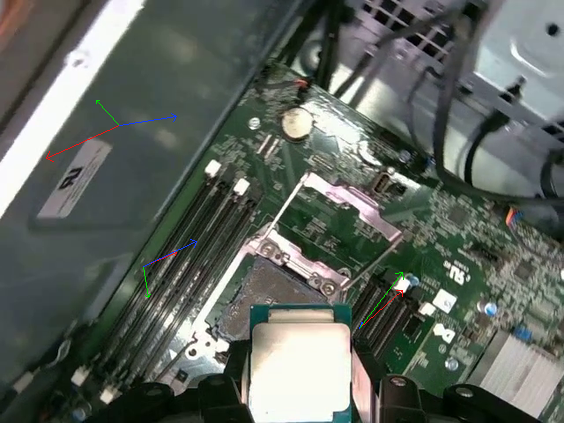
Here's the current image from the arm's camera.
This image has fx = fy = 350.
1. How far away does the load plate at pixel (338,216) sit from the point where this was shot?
9.0in
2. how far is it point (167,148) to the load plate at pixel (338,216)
4.5in
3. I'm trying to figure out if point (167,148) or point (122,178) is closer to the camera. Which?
Point (122,178)
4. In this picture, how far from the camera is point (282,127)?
8.9in
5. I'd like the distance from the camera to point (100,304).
8.6in
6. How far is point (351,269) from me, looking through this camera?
9.0in
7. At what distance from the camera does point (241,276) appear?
8.9in
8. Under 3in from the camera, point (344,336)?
Nope
